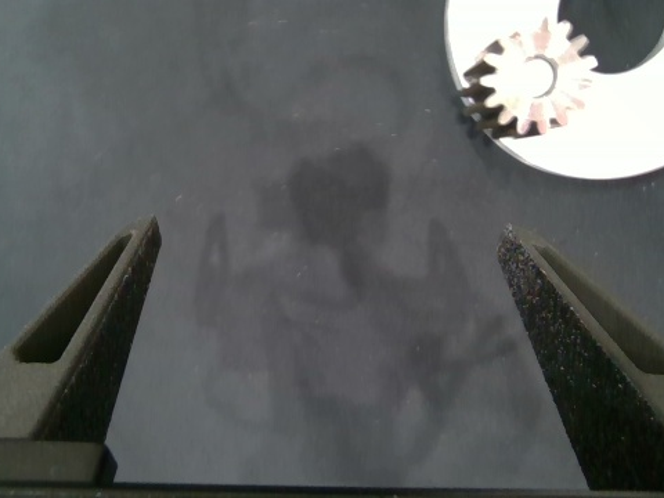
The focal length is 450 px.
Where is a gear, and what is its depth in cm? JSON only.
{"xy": [530, 78], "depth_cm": 16.9}
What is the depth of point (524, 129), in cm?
17.7
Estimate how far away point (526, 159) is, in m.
0.197
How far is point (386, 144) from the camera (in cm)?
20.2
